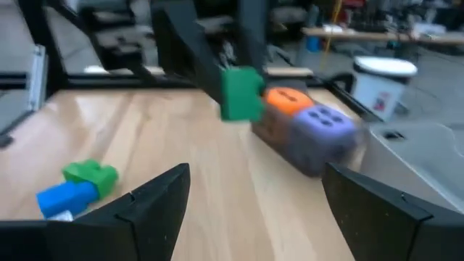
[request] If the green brick located at column 242, row 106 and the blue brick located at column 69, row 196 swapped places, would the green brick located at column 242, row 106 look bigger to the camera afterward?
[reply] no
[request] To hide the blue brick located at column 69, row 196, which half of the photo should you cover, the right or left?
[reply] left
[request] Moving the blue brick located at column 69, row 196 only sideways to close the gap with the orange die located at column 287, row 98, does it go left or right?
[reply] right
[request] Would a sideways shift to the camera's left take the gripper toward or away from the orange die located at column 287, row 98?
[reply] away from
[request] If the camera's view of one object were obstructed by the other after lining them up, which would be doing the obstructing, the green brick located at column 242, row 106 or the orange die located at column 287, row 98?
[reply] the green brick
